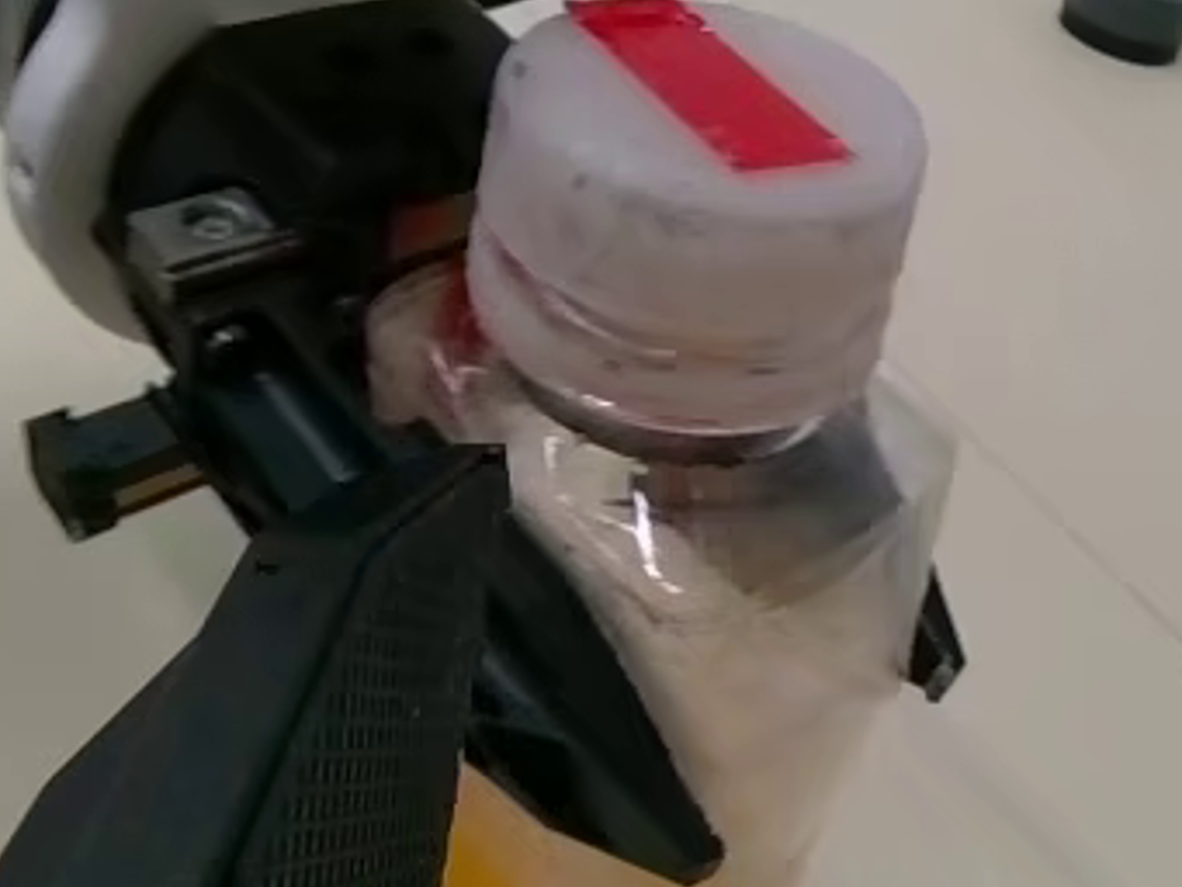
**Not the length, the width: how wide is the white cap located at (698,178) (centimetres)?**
Around 3.9 centimetres, I'd say.

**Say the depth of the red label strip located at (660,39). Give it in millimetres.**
Estimated at 133 millimetres.

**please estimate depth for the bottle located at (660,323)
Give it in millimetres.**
The depth is 113 millimetres.

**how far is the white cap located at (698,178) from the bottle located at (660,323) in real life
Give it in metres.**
It comes to 0.013 metres.

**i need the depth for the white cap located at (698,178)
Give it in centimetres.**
10.9 centimetres, roughly.

